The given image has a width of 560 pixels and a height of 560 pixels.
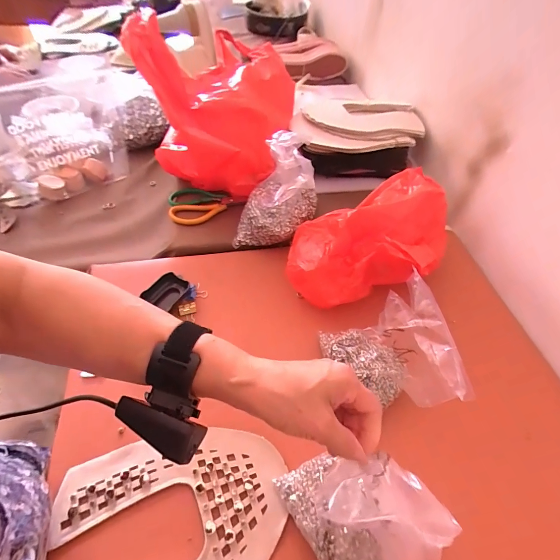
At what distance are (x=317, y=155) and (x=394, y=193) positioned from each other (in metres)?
0.207

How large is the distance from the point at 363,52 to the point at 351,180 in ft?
1.784

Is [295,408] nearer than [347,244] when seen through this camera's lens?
Yes

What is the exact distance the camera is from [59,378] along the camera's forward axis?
36.71 inches

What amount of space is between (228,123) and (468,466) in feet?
2.435

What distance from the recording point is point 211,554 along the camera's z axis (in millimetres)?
329

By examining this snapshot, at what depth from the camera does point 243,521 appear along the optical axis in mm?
348

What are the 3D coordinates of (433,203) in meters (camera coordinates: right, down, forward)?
(0.252, -0.125, 0.523)

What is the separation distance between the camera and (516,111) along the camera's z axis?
0.508 meters

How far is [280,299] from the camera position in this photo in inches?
25.29

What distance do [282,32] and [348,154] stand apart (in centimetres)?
103.7

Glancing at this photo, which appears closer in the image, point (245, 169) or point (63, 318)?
point (63, 318)

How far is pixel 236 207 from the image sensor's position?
2.206 feet

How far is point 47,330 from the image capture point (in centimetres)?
22.9

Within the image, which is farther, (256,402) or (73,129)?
(73,129)

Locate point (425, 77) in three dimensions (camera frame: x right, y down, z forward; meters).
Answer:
(0.489, -0.680, 1.069)

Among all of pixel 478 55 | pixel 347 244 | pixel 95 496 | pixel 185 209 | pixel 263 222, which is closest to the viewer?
pixel 95 496

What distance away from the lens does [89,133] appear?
2.721ft

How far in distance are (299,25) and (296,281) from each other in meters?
1.350

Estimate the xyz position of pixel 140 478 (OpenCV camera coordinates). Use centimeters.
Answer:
(-16.1, 22.8, 36.6)

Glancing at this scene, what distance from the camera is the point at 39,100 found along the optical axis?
37.11 inches

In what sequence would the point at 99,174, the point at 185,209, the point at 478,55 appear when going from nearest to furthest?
the point at 185,209
the point at 99,174
the point at 478,55

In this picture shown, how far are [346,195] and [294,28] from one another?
1084 millimetres
